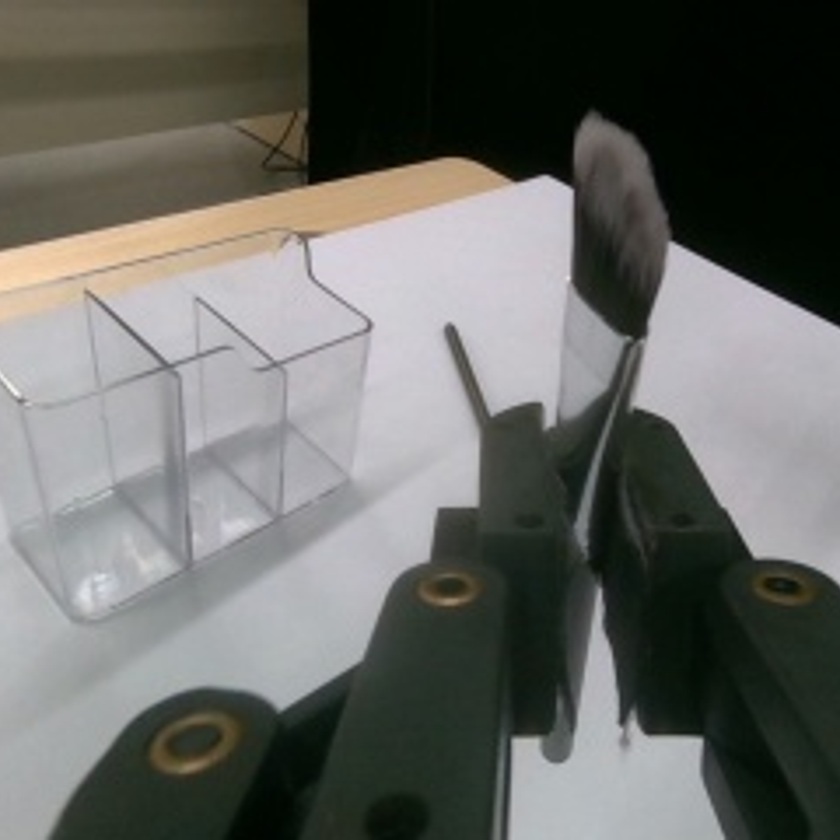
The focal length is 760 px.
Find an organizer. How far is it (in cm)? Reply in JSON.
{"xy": [162, 372], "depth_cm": 22.9}
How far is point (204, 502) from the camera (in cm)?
27.7
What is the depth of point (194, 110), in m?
1.623
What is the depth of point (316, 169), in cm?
146.9
